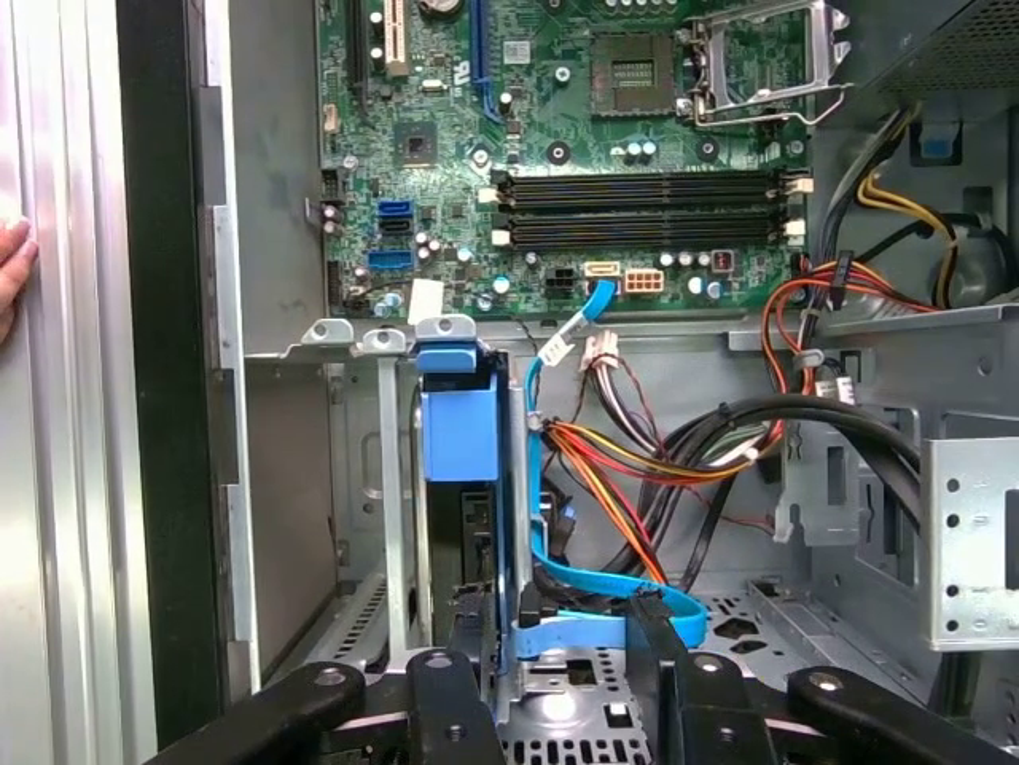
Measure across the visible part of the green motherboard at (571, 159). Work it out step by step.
Physical span ≈ 24.5 cm
Endpoints: (322, 159), (808, 159)
Span in the image = 808 − 322 = 486 px
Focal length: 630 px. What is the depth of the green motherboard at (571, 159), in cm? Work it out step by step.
Depth = focal length × physical span ÷ span in the image = 630 × 24.5 ÷ 486 = 31.8 cm
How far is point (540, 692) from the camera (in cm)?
22.4
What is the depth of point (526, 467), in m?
0.19
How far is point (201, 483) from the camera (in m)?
0.17
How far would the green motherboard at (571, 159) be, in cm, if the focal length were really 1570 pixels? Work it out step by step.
Depth = focal length × physical span ÷ span in the image = 1570 × 24.5 ÷ 486 = 79.1 cm
